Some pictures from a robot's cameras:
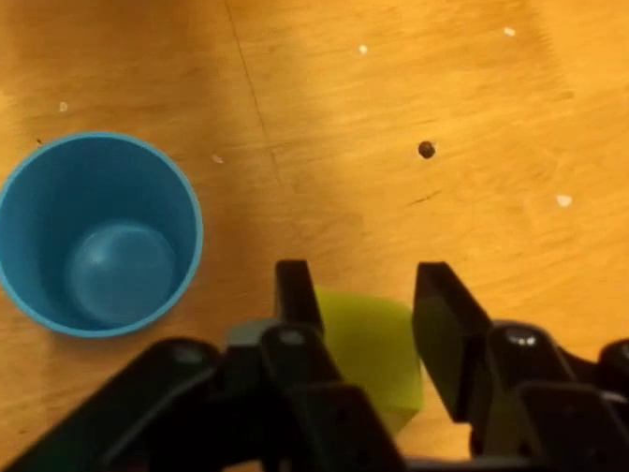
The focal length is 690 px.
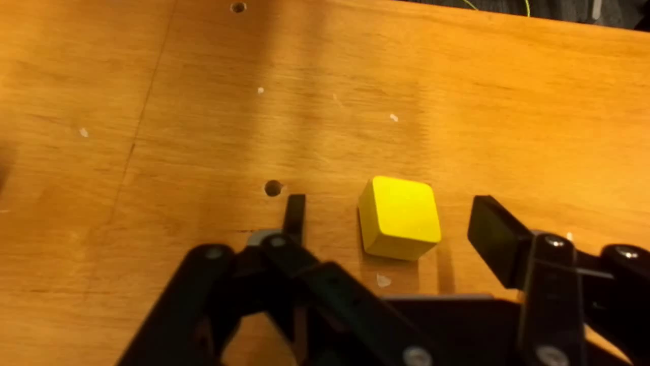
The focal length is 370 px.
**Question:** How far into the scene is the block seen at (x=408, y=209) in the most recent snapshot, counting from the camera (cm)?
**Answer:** The depth is 19.6 cm.

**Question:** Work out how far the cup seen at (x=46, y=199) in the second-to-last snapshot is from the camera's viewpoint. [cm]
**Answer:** Roughly 28.8 cm from the viewpoint.

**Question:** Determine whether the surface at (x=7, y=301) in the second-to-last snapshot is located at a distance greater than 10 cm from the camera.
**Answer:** Yes.

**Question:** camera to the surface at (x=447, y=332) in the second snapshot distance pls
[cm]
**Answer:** Looks like 8.6 cm.

